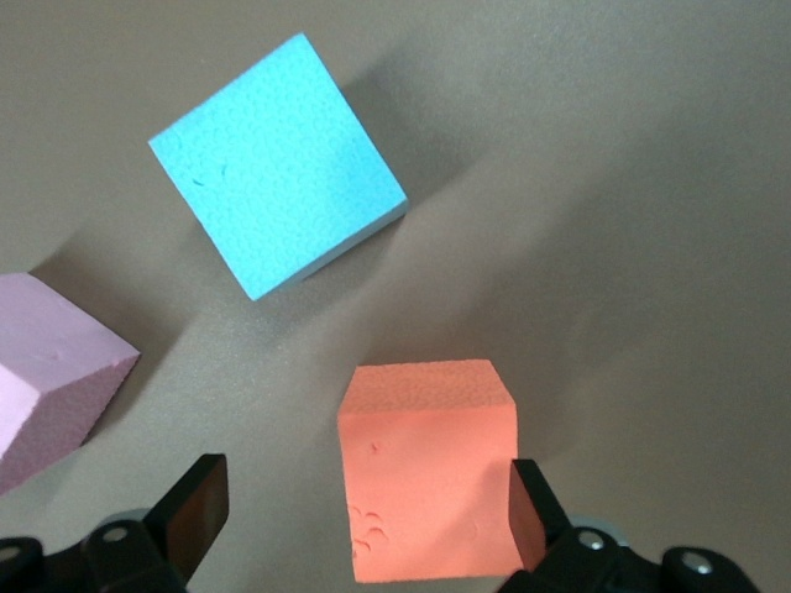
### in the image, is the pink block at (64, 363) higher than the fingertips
yes

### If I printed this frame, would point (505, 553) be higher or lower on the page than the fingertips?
lower

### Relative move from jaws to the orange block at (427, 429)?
1.9 cm to the right; 2.2 cm up; 0.7 cm back

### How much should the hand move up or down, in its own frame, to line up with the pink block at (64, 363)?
3.7 cm up

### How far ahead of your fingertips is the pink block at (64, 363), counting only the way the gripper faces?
1.8 cm

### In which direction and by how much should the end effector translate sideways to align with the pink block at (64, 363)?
11.6 cm to the left

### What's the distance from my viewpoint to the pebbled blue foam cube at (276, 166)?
14.6 cm

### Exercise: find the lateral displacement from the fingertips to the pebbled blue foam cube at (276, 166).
2.7 cm to the left

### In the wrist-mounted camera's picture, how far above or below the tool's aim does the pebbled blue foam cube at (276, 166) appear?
10.5 cm up

